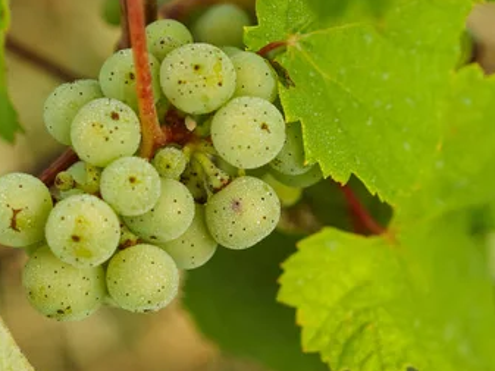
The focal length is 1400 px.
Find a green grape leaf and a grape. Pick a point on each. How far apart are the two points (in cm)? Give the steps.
Green grape leaf: at (366, 81), depth ≈ 22.7 cm
Grape: at (62, 286), depth ≈ 21.2 cm
Difference in the image plane ≈ 5.7 cm
Depth difference = 22.7 - 21.2 = 1.5 cm
Total distance = √(difference in the image plane² + depth difference²) = √(5.7² + 1.5²) = 5.9 cm
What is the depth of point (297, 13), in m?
0.228
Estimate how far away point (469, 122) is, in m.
0.285
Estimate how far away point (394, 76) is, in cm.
22.6
